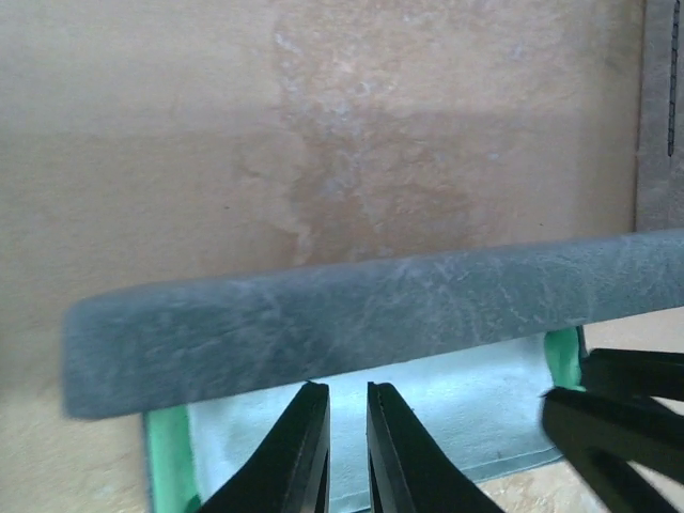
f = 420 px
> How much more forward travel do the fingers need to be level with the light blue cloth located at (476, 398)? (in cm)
4.8 cm
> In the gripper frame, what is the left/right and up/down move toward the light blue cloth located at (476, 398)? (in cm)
Right by 4.9 cm, down by 4.4 cm
